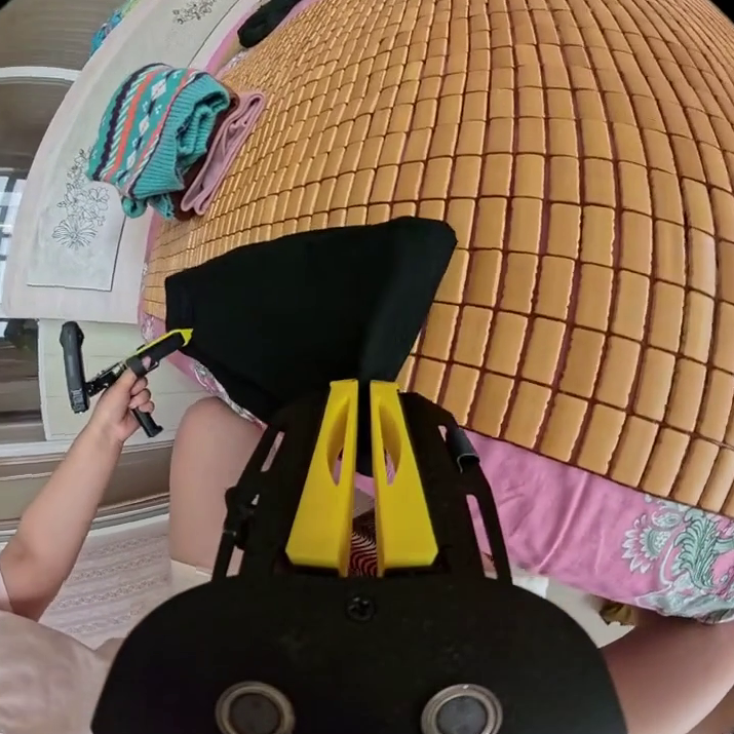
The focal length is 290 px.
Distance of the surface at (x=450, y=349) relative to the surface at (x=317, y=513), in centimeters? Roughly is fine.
16 centimeters
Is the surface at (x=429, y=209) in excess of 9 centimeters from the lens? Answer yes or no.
Yes
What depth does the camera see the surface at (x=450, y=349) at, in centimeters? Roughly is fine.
20 centimeters
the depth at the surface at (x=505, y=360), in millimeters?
175 millimeters
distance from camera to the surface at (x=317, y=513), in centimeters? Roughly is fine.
7 centimeters
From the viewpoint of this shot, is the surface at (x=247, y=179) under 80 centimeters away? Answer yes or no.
Yes
